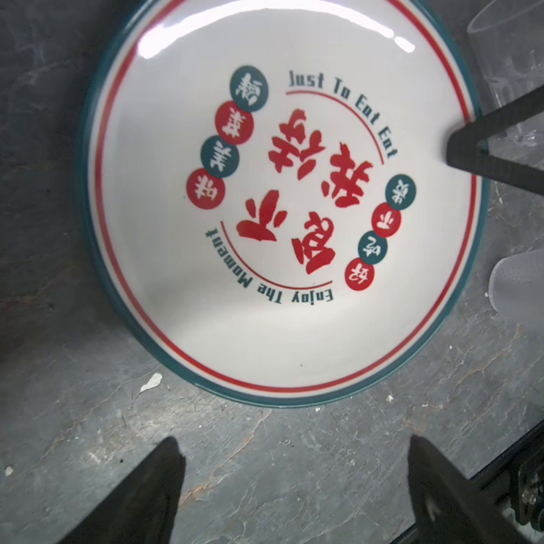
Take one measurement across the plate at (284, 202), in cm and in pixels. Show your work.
True span ≈ 20.6 cm
Opposite edges: (86, 203), (485, 203)
Apparent span = 485 − 86 = 399 px
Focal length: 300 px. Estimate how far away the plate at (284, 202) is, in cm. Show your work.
Depth = focal length × true span ÷ apparent span = 300 × 20.6 ÷ 399 = 15.5 cm
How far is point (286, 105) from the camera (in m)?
0.150
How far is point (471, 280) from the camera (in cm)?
25.9
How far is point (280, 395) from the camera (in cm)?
16.2
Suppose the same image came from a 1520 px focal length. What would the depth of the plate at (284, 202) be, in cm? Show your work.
Depth = focal length × true span ÷ apparent span = 1520 × 20.6 ÷ 399 = 78.5 cm
